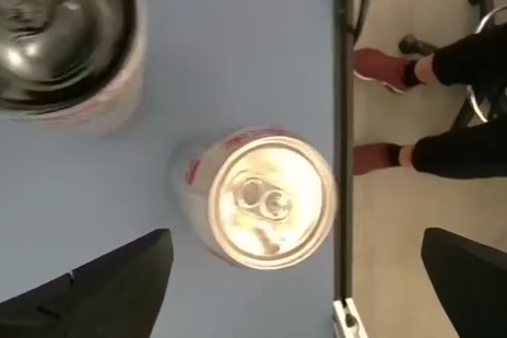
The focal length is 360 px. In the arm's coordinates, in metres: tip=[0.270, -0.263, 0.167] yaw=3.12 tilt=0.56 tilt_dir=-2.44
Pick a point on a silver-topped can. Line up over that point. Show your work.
Silver-topped can: at (268, 201)
Spot straight below the gripper: (251, 231)
Offset right in the picture ≈ 0.007 m
Offset up in the picture ≈ 0.012 m
Picture right, in the arm's axes = (cos(yaw), sin(yaw)) = (cos(3.12), sin(3.12)) = (-1.000, 0.022)
Picture up, in the arm's axes = (-sin(yaw), cos(yaw)) = (-0.022, -1.000)
Move = offset right * picture right + offset up * picture up = 0.007 * (-1.000, 0.022) + 0.012 * (-0.022, -1.000) = (-0.007, -0.012) m
Target = tip + move = (0.270, -0.263) + (-0.007, -0.012) = (0.263, -0.275) m
Distance to move = sqrt((-0.007)^2 + (-0.012)^2) = 0.014 m
Lined up before moving (within 0.02 m)? 0.014 < 0.02, so yes
